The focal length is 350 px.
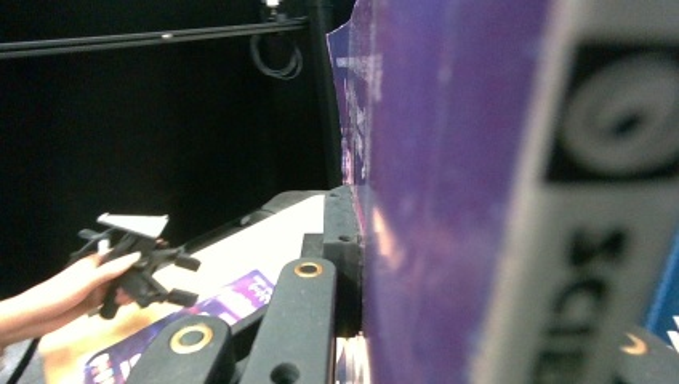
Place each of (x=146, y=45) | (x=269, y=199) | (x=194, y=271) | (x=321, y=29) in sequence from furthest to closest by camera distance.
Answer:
(x=269, y=199) → (x=321, y=29) → (x=146, y=45) → (x=194, y=271)

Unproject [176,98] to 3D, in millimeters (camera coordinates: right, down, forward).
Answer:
(-665, -385, 1426)

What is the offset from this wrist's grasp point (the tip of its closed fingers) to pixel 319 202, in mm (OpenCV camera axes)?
(-55, 19, 736)

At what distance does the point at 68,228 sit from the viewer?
126.0 cm

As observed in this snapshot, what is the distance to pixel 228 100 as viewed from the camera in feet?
5.256

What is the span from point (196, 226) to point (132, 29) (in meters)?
0.872

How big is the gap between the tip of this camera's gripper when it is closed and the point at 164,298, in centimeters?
45.5

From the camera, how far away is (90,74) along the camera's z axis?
3.899 ft

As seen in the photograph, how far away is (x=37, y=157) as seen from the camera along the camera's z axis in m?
1.141

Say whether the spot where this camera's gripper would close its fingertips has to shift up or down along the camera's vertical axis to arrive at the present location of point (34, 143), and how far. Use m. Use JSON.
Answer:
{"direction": "up", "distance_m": 0.165}

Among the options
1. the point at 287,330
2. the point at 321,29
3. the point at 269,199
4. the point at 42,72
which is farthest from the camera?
the point at 269,199

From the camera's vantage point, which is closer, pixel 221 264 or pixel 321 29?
pixel 221 264

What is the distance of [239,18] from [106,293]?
4.704ft

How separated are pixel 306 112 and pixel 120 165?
35.97 inches

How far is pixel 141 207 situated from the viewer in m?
1.451

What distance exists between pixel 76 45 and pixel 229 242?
3.084ft

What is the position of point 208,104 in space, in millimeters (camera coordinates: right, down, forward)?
(-575, -386, 1540)

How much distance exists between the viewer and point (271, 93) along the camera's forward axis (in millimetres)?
1760

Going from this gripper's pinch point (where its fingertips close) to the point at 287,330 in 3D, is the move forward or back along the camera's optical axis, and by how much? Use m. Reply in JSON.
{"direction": "back", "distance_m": 0.048}

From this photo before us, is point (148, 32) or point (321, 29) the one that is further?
point (321, 29)

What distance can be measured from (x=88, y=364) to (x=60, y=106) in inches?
40.91

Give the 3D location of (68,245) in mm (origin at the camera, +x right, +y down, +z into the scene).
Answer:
(-997, 199, 1272)

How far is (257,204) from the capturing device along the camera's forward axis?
192.5cm

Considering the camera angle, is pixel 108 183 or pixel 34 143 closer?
pixel 34 143

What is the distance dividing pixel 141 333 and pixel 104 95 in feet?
3.546

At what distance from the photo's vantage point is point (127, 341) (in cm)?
47.6

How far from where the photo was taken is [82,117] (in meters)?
1.201
